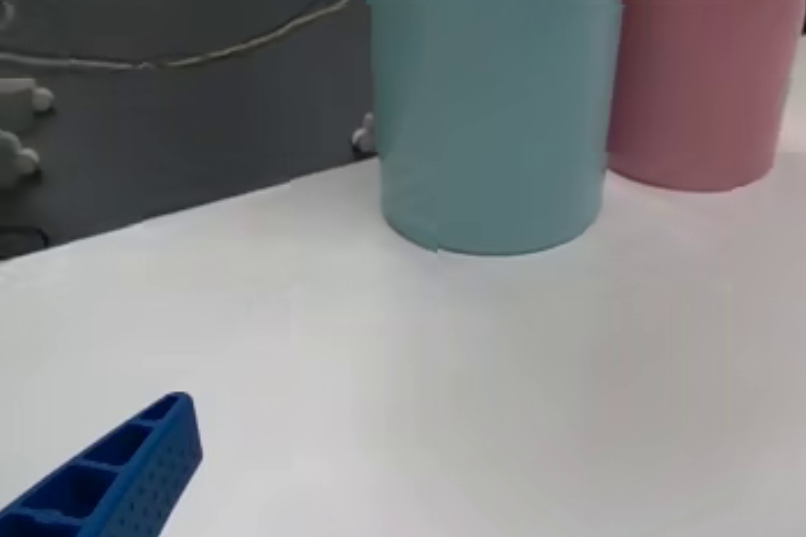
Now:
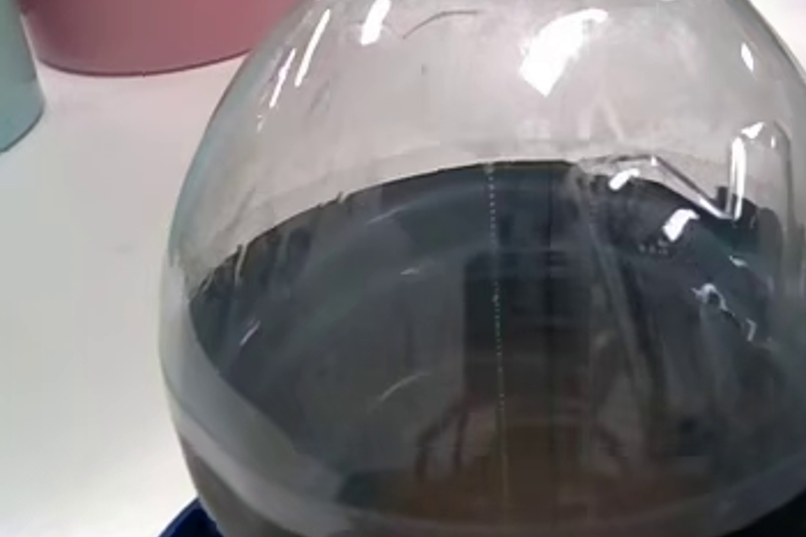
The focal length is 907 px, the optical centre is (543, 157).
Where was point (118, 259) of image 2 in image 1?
[676, 341]
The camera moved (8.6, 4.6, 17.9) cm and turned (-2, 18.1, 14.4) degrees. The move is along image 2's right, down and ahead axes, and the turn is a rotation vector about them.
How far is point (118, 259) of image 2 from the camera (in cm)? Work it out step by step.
In image 1: (676, 341)
Lens distortion: small
With the camera's turn undone = (676, 341) rotated by (2, -18.1, -14.4) degrees = (428, 305)
Parallax in x = 428 - 118 = 310 px
Pixels from centre = 428 - 543 = -115 px
Depth = (focal length * move right - pixels from centre * move ahead) / parallax = (907 * 8.6 - (-115) * 17.9) / 310 = (7800.2 - (-2058.5)) / 310 = 9858.7 / 310 = 31.8 cm
